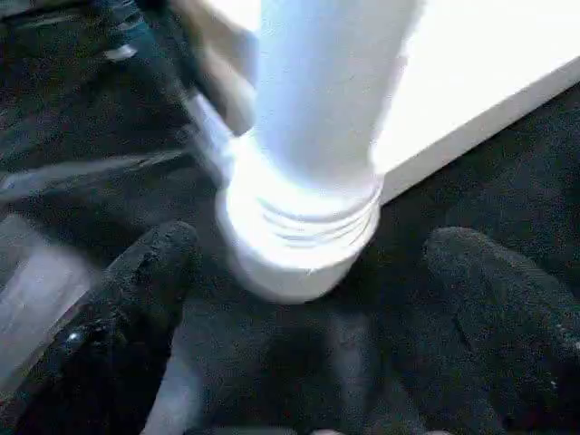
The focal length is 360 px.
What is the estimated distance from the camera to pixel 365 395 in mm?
131

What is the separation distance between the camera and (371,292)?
6.01 inches

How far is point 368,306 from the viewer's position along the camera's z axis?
0.149 metres

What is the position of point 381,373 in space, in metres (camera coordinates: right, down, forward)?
(0.035, 0.059, 0.135)

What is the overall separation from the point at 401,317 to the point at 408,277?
0.019m

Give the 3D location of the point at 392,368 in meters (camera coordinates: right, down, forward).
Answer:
(0.039, 0.057, 0.136)

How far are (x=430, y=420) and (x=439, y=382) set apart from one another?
14 mm

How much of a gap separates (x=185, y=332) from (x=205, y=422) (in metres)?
0.034

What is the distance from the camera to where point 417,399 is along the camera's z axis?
13.1 centimetres

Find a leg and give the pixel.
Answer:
(318, 109)

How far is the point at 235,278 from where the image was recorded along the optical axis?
0.500 ft

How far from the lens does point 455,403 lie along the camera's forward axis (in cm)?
13.0

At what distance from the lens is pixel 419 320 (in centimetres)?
14.7

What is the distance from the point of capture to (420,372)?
0.136 metres
